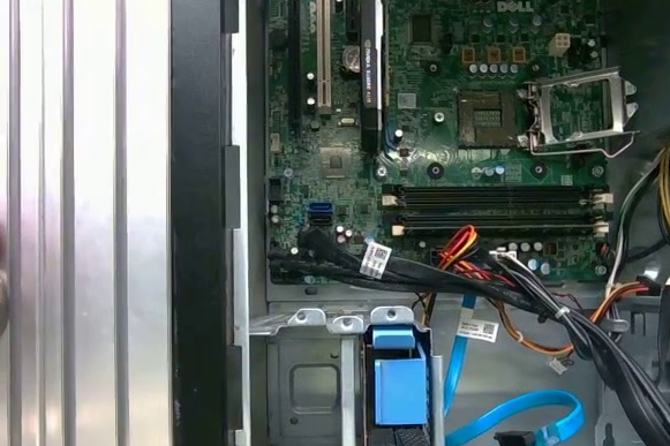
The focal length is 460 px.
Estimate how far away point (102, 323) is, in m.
0.341
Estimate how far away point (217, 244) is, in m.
0.168
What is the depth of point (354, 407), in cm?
18.9
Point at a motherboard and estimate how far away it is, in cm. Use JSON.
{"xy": [419, 113], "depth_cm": 33.0}
